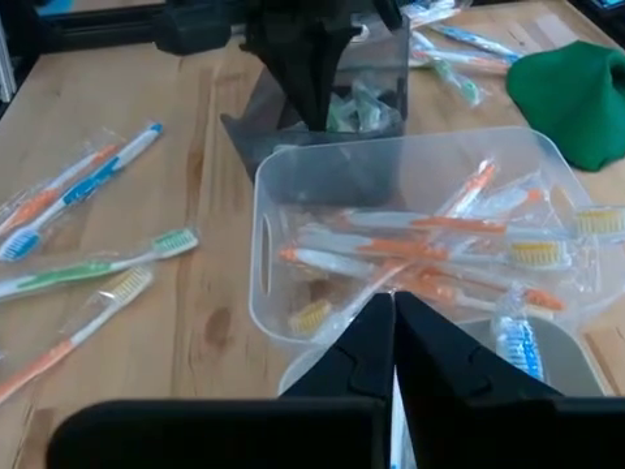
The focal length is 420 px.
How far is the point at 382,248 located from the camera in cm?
26.2

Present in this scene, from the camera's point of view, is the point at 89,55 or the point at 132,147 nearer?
the point at 132,147

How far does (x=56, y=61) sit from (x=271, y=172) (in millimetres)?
450

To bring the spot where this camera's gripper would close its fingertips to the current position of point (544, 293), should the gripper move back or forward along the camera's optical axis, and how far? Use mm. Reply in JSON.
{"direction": "forward", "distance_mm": 91}

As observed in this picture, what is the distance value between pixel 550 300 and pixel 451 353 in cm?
16.0

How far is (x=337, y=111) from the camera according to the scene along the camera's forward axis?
1.270 ft

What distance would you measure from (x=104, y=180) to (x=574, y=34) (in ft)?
1.867

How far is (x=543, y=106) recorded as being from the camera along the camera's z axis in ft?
1.284

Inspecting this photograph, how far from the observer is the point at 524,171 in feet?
0.884

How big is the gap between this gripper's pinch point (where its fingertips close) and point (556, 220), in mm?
166

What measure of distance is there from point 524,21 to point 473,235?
0.447 metres

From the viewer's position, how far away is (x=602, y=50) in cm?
36.8

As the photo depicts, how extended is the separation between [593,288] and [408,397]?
15.4 centimetres

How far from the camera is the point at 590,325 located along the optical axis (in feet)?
0.855

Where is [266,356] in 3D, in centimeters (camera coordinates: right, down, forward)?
(-2.9, 7.9, 27.8)

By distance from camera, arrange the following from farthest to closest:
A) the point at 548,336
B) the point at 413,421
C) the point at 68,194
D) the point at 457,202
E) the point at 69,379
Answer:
1. the point at 68,194
2. the point at 69,379
3. the point at 457,202
4. the point at 548,336
5. the point at 413,421

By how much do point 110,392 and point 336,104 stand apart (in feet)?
0.966

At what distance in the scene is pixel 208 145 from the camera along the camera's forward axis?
0.428m

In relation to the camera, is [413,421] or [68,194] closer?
[413,421]

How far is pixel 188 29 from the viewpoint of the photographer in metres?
0.234

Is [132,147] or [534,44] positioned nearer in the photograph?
[132,147]

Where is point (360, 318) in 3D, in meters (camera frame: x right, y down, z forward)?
(0.010, 0.017, 0.085)

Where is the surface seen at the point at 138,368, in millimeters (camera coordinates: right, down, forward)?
(-111, 86, 284)

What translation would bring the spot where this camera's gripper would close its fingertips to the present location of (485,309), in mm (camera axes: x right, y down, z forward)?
(69, 22, 107)

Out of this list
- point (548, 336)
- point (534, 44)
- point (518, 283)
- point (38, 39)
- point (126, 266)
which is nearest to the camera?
point (548, 336)

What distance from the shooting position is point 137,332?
0.989 ft

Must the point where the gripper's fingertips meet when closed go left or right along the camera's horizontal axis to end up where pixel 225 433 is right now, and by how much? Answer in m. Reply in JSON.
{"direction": "left", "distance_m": 0.030}
